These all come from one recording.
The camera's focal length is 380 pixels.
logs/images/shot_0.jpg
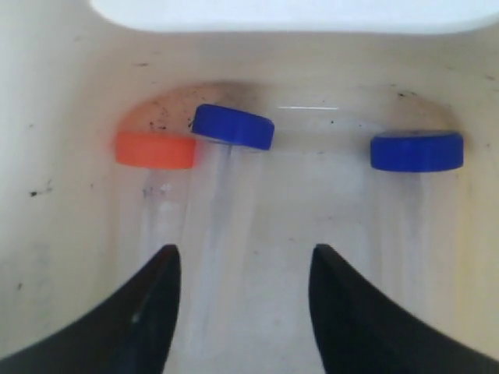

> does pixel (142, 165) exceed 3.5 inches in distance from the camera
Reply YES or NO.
YES
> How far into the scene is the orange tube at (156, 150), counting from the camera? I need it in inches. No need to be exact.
approx. 6 inches
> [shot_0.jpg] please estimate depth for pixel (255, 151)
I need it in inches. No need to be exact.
approx. 7 inches
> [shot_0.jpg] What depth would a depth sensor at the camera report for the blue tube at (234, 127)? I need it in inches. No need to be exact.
approx. 6 inches
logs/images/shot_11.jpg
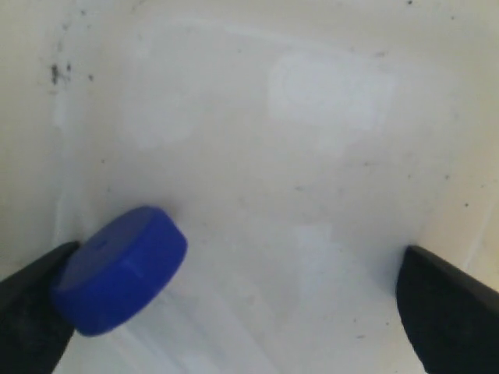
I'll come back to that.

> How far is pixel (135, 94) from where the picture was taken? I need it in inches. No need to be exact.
approx. 4 inches
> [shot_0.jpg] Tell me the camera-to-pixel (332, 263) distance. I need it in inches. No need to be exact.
approx. 4 inches
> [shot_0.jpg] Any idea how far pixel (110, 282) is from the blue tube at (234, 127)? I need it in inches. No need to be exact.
approx. 4 inches
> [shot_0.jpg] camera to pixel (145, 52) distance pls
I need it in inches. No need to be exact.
approx. 4 inches
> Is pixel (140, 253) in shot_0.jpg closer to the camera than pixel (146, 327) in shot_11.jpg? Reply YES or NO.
NO
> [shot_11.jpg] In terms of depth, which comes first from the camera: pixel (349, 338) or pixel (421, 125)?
pixel (421, 125)
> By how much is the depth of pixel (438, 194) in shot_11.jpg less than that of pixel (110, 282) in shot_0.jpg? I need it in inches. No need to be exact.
3 inches
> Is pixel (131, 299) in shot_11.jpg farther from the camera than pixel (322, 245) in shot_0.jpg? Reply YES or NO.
NO
